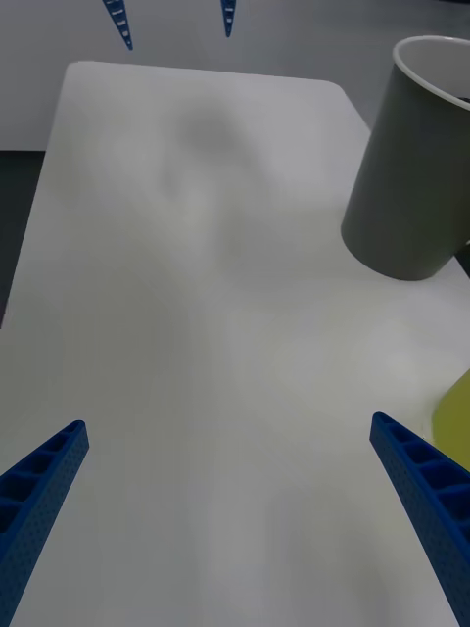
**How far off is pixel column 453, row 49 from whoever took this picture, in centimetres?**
45

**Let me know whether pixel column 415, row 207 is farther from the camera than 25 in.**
nope

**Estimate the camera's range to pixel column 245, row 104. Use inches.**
30

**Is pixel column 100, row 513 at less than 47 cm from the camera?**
yep

